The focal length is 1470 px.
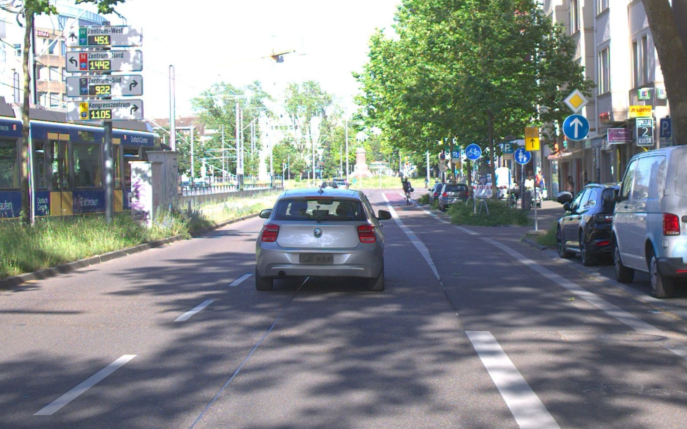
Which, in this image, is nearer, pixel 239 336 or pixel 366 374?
pixel 366 374

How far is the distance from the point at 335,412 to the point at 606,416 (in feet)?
5.83

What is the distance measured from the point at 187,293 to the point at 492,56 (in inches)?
1418

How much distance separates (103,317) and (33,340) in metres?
2.16

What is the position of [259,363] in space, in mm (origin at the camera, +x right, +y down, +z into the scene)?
(-698, 1230, 12247)

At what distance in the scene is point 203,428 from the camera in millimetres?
9122

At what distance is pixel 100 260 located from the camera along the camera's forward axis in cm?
2596

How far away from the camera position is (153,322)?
51.0ft

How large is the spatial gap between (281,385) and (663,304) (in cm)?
865

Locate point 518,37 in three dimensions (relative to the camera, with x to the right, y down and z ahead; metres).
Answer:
(6.60, -6.65, 55.54)

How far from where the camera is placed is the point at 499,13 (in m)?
53.9

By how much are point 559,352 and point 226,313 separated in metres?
4.68

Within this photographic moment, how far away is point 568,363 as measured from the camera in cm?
1222

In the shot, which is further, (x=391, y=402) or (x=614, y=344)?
(x=614, y=344)

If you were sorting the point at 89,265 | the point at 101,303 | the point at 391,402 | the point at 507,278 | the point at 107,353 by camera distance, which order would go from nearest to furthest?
1. the point at 391,402
2. the point at 107,353
3. the point at 101,303
4. the point at 507,278
5. the point at 89,265

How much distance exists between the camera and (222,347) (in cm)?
1336

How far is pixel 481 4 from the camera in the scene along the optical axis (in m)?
53.6

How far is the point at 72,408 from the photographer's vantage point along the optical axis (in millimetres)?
9838

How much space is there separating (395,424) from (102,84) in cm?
2669

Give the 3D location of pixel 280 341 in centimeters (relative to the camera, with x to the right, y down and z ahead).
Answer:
(-60, 118, 1391)

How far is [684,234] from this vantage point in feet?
59.7

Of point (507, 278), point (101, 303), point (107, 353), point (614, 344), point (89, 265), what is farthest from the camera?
point (89, 265)

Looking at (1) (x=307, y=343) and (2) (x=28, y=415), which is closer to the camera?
(2) (x=28, y=415)
